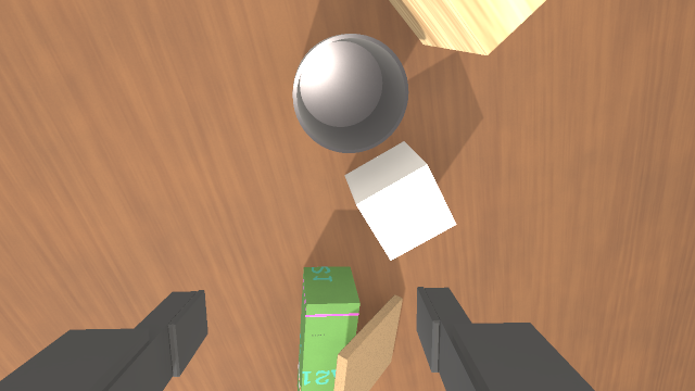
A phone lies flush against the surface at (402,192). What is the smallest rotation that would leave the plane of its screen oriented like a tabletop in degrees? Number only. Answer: 0
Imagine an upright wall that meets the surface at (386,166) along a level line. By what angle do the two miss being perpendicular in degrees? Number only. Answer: 90
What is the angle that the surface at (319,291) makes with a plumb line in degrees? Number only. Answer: 0
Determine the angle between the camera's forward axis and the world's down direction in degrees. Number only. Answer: 26
